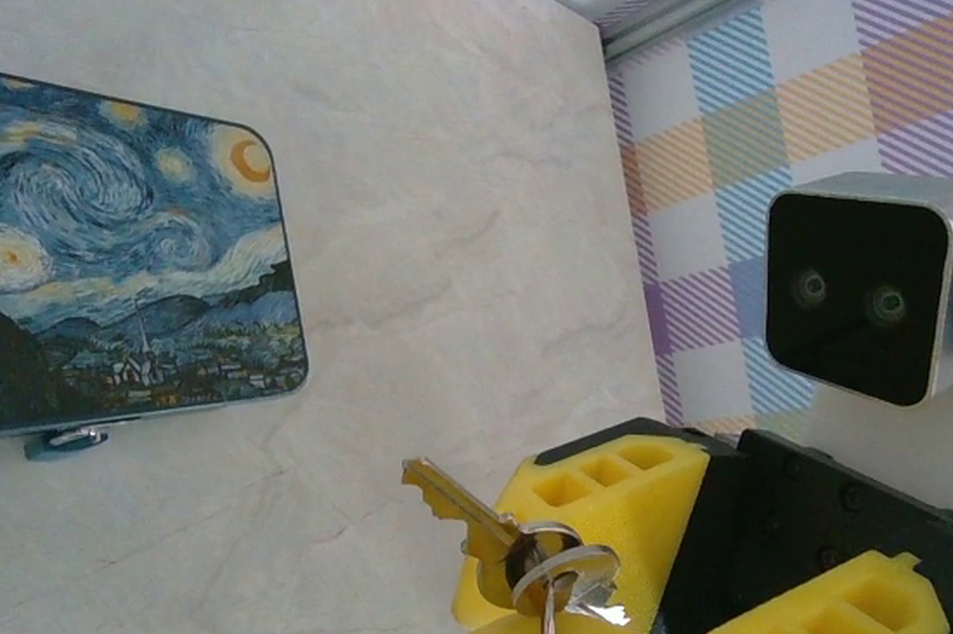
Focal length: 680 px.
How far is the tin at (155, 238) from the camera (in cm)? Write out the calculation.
True size ≈ 13.1 cm
Opposite edges: (155, 106), (155, 414)
Size in pixels = 414 - 106 = 308 px
Depth = focal length × true size / size in pixels = 680 × 13.1 / 308 = 28.9 cm
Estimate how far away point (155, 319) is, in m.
0.274
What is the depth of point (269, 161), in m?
0.323
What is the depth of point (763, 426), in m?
0.786
